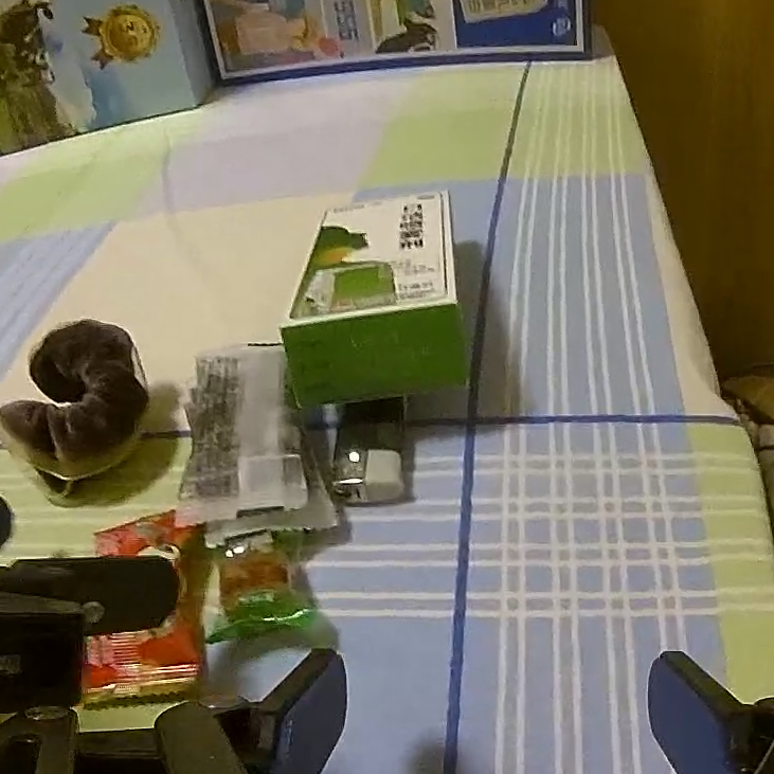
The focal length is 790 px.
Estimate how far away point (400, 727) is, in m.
0.20
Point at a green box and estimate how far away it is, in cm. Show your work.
Pixel: (371, 325)
Endpoints: (290, 309), (455, 289)
Apparent size = sqrt((455 - 290)^2 + (309 - 289)^2) = 166 px
Actual size: about 5.4 cm
Depth = focal length * actual size / apparent size = 790 * 5.4 / 166 = 25.7 cm
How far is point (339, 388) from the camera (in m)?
0.25
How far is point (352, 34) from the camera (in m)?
0.50
